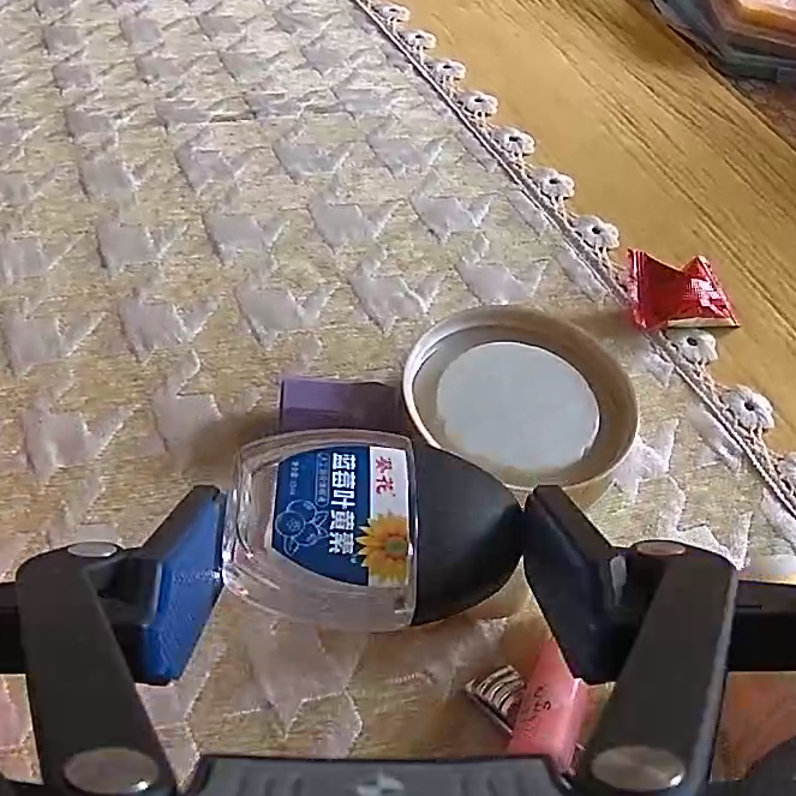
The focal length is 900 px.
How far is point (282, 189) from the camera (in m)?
0.38
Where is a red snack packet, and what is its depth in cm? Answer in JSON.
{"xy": [669, 295], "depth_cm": 33.2}
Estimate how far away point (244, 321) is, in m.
0.32
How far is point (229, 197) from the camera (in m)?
0.37
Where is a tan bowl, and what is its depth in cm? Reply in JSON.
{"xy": [502, 322], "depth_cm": 30.7}
